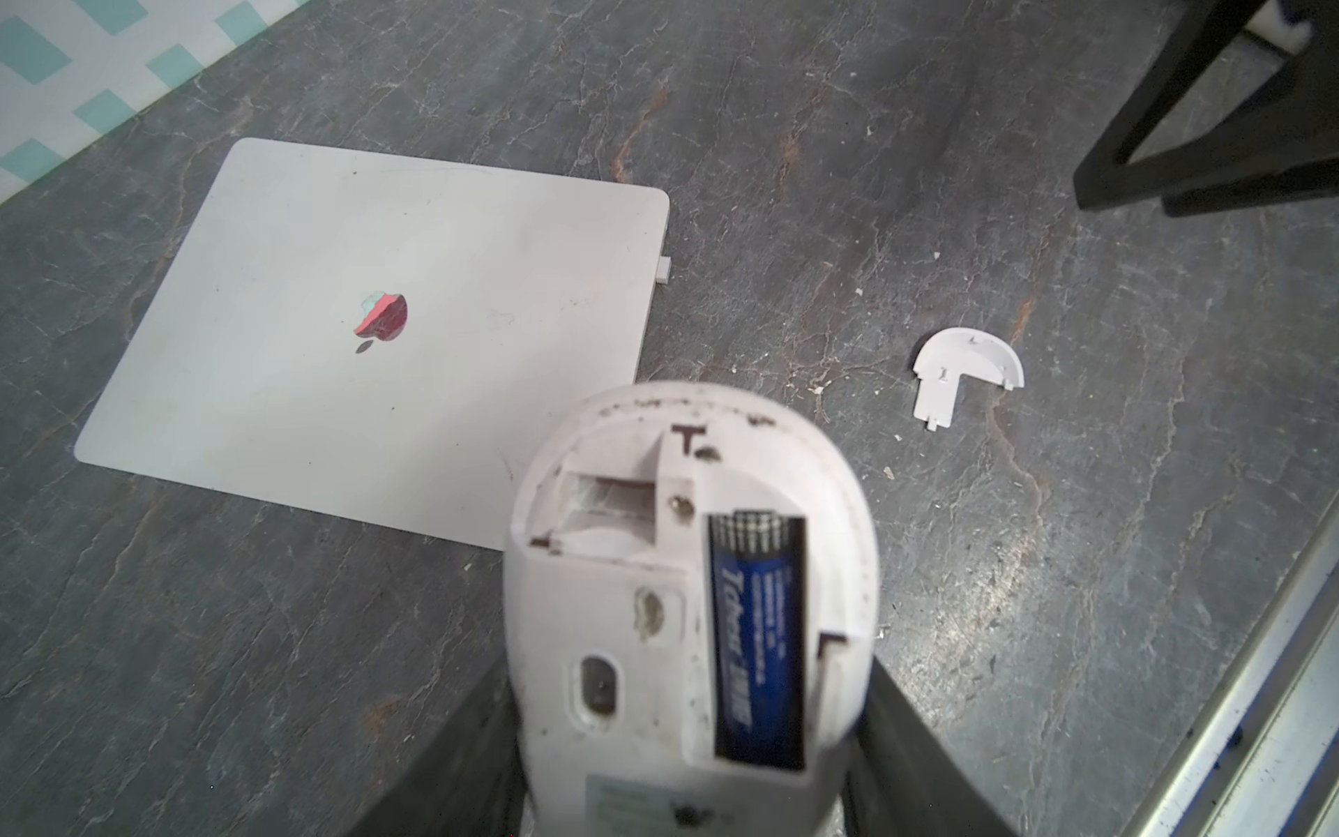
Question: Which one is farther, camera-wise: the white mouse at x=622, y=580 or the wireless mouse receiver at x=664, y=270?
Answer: It's the wireless mouse receiver.

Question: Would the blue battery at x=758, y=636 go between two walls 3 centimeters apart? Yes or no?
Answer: yes

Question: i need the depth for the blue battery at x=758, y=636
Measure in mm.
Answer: About 69 millimeters.

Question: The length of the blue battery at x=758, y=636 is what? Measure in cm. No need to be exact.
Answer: I make the blue battery at x=758, y=636 about 4 centimeters.

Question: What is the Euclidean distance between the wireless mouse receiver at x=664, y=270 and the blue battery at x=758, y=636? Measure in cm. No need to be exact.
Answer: Close to 24 centimeters.

